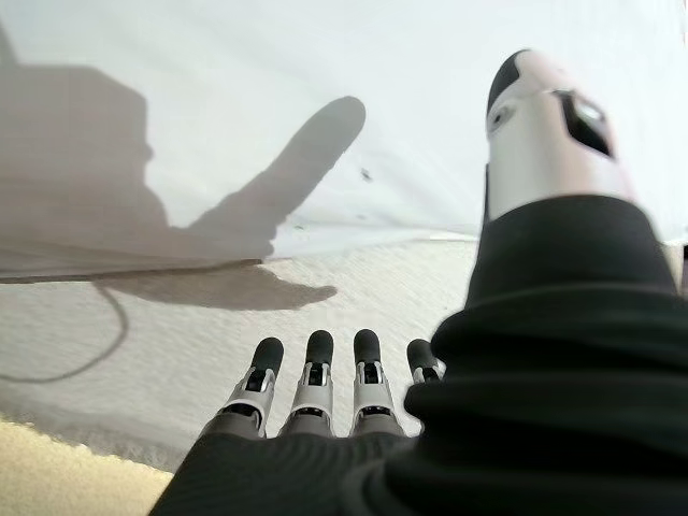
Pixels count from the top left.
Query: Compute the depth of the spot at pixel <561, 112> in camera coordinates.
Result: It's 7 centimeters away.
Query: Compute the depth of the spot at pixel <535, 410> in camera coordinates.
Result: 5 centimeters from the camera.
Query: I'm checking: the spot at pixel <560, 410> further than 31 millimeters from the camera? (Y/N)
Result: Y
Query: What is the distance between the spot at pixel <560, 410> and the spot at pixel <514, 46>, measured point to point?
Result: Just about 21 centimeters.
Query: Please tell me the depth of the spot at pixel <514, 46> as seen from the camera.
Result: Estimated at 19 centimeters.
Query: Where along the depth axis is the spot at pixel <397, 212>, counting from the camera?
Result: The depth is 18 centimeters.
